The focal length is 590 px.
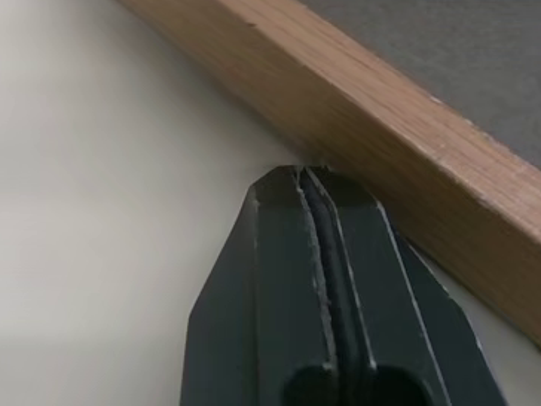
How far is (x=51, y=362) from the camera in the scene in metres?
0.090

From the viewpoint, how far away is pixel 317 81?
0.276 ft

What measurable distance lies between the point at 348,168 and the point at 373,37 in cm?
2.2

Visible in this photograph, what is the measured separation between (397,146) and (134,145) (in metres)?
0.051

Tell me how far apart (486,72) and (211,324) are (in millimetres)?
60

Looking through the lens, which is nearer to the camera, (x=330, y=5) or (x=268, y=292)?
(x=268, y=292)

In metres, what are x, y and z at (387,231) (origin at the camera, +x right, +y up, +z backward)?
(0.014, -0.003, -0.072)

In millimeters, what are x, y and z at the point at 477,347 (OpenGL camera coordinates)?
(21, -15, -64)

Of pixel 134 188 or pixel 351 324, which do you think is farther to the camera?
pixel 134 188

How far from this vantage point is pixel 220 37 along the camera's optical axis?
0.304 ft

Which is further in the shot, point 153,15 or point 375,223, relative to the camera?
point 153,15

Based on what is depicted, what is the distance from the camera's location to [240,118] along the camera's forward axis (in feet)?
0.370

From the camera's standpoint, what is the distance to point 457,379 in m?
0.060

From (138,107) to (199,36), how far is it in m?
0.023

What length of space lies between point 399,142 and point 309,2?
31mm

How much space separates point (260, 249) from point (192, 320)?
0.011 m

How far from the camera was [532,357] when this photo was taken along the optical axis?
3.72 inches

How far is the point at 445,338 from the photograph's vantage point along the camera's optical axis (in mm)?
63

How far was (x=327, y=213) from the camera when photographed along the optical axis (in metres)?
0.075

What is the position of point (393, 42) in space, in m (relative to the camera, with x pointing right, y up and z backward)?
(0.020, 0.026, -0.094)

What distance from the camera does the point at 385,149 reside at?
0.272 feet
